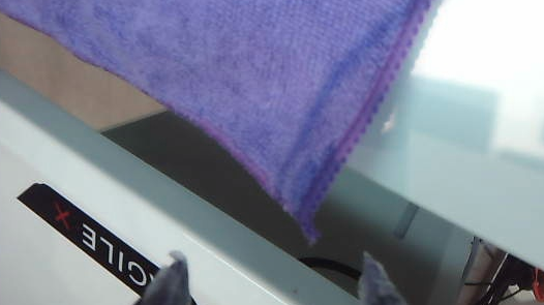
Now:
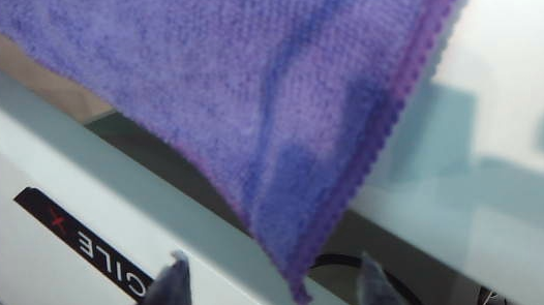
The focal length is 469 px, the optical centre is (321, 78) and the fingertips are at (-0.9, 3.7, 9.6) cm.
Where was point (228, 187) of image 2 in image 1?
[246, 153]
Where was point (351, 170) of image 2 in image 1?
[357, 122]
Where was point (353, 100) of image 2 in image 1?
[359, 69]
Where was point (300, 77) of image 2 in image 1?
[316, 54]
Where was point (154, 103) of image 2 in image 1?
[184, 86]
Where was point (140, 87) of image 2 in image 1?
[173, 70]
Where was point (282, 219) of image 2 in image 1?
[296, 169]
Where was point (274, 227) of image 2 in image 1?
[289, 177]
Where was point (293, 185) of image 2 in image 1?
[305, 143]
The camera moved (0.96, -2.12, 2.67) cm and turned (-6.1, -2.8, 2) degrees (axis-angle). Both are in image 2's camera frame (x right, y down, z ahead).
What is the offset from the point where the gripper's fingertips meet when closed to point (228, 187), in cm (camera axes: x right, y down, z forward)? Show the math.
In image 1: (246, 153)
Lens distortion: small
Without the rotation = (246, 153) rotated by (6.1, 2.8, -2) degrees = (272, 104)
Disparity in y = 104 - 187 = -83 px
Pixels from centre = 104 - 78 = 26 px
Depth = (focal length * move down - pixels from centre * move ahead) / disparity = (469 * (-2.12) - 26 * 2.67) / (-83) = (-994.28 - 69.42) / (-83) = -1063.7 / (-83) = 12.8 cm
Right of the camera = (x - centre x) * depth / focal length = (228 - 321) * 12.8 / 469 = -2.5 cm
Down from the camera = (y - centre y) * depth / focal length = (187 - 78) * 12.8 / 469 = 3.0 cm
From the fingertips = (right, down, depth) - fingertips = (-2.5, 3.0, 12.8) - (-0.9, 3.7, 9.6) = (-1.6, -0.7, 3.2) cm
Between the fingers? no
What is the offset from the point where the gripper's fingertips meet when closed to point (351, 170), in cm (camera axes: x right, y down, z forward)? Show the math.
In image 1: (357, 122)
Lens distortion: small
Without the rotation = (357, 122) rotated by (6.1, 2.8, -2) degrees = (381, 70)
Disparity in y = 70 - 170 = -100 px
Pixels from centre = 70 - 78 = -8 px
Depth = (focal length * move down - pixels from centre * move ahead) / disparity = (469 * (-2.12) - (-8) * 2.67) / (-100) = (-994.28 - (-21.36)) / (-100) = -972.92 / (-100) = 9.7 cm
Right of the camera = (x - centre x) * depth / focal length = (351 - 321) * 9.7 / 469 = 0.6 cm
Down from the camera = (y - centre y) * depth / focal length = (170 - 78) * 9.7 / 469 = 1.9 cm
From the fingertips = (right, down, depth) - fingertips = (0.6, 1.9, 9.7) - (-0.9, 3.7, 9.6) = (1.5, -1.8, 0.1) cm
Between the fingers? maybe
